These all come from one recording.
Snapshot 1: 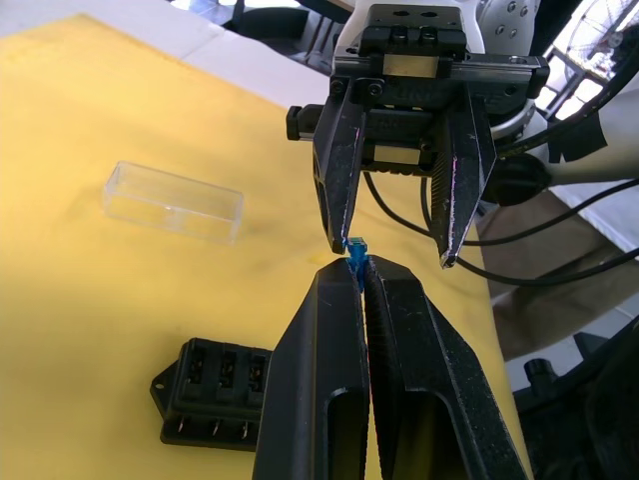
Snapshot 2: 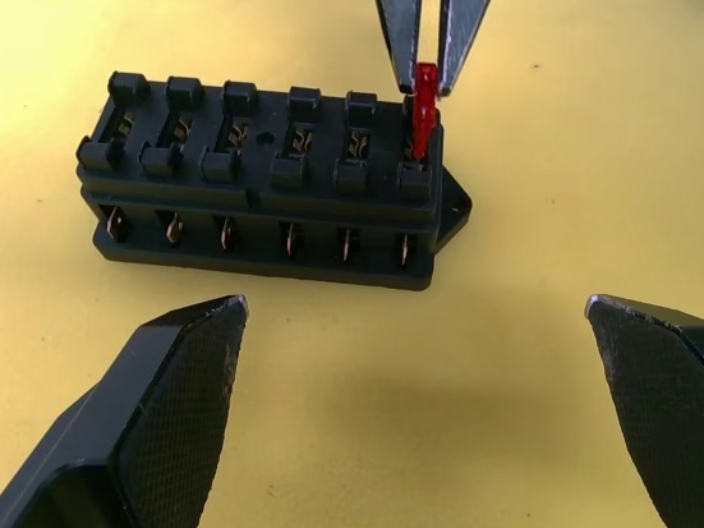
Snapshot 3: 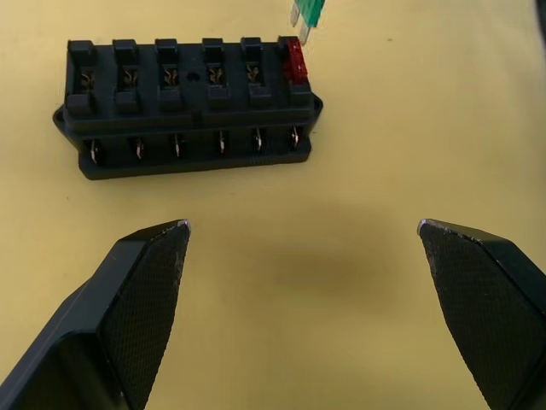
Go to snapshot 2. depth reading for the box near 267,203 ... 13.4 centimetres.
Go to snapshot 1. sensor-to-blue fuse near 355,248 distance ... 9.8 centimetres.
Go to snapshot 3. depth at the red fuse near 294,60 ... 13.7 centimetres.
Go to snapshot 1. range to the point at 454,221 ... 10.8 centimetres.
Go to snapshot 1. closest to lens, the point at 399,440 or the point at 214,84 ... The point at 399,440.
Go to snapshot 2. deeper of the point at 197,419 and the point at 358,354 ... The point at 358,354.
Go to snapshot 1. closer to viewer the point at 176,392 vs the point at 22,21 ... The point at 176,392.
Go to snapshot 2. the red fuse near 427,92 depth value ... 11.8 centimetres.
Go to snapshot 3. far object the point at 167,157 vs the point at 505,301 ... The point at 167,157.
